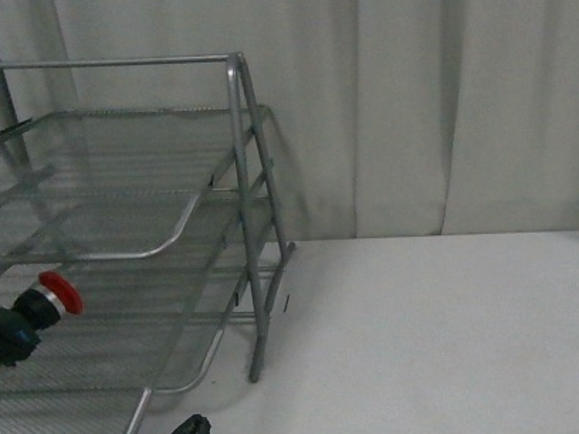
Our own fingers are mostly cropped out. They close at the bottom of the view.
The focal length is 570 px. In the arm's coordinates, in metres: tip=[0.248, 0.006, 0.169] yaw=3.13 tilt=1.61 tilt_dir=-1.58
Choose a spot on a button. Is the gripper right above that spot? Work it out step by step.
Button: pixel (58, 290)
Where the gripper would land: below the picture
Error right in the picture ≈ -0.234 m
Error up in the picture ≈ 0.272 m
Picture right, in the arm's axes = (cos(yaw), sin(yaw)) = (cos(3.13), sin(3.13)) = (-1.000, 0.012)
Picture up, in the arm's axes = (-sin(yaw), cos(yaw)) = (-0.012, -1.000)
Move = error right × picture right + error up × picture up = -0.234 × (-1.000, 0.012) + 0.272 × (-0.012, -1.000) = (0.231, -0.275) m
New position = tip + move = (0.248, 0.006) + (0.231, -0.275) = (0.479, -0.269) m
Distance to move = √(0.231² + (-0.275)²) = 0.359 m
Lined up (within 0.02 m)? 0.359 ≥ 0.02, so no
